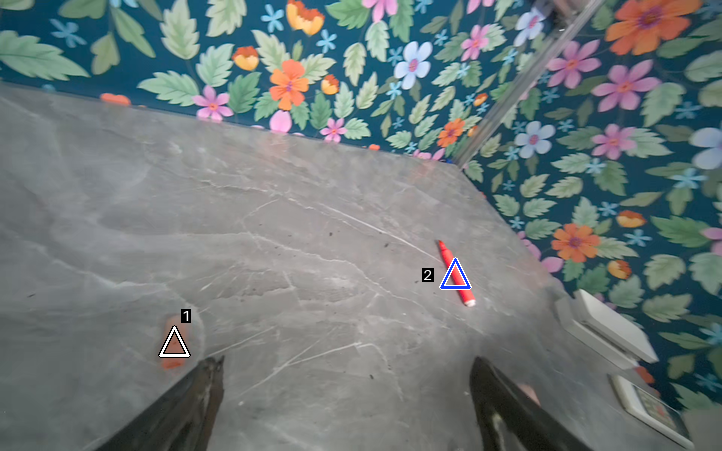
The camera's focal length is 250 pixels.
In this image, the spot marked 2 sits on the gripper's right.
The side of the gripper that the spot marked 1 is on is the left.
